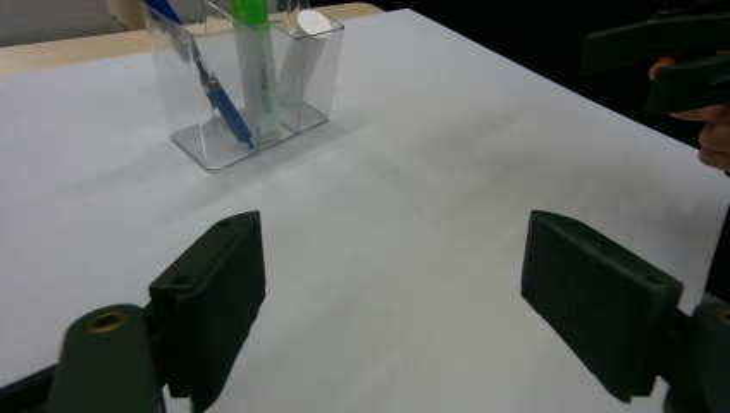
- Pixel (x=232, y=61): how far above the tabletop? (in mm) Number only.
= 82
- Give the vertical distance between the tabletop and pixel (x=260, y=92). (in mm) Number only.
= 54
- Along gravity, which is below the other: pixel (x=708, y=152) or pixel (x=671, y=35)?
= pixel (x=708, y=152)
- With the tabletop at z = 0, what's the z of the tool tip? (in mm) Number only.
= 112
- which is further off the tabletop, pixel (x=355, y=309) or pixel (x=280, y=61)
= pixel (x=280, y=61)
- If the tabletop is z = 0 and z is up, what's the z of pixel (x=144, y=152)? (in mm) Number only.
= 0
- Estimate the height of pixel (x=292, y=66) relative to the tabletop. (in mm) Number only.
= 66
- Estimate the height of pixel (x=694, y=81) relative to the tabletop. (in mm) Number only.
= 139
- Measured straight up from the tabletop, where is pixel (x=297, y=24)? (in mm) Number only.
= 73
